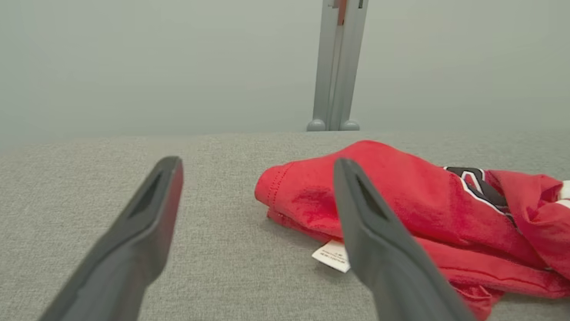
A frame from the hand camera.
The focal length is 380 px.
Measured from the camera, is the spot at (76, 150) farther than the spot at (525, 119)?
no

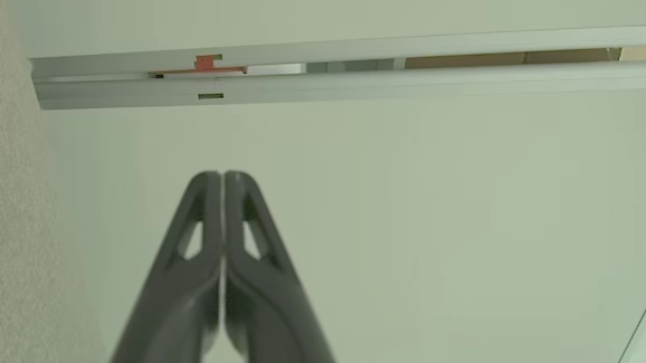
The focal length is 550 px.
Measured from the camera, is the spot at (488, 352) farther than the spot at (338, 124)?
yes

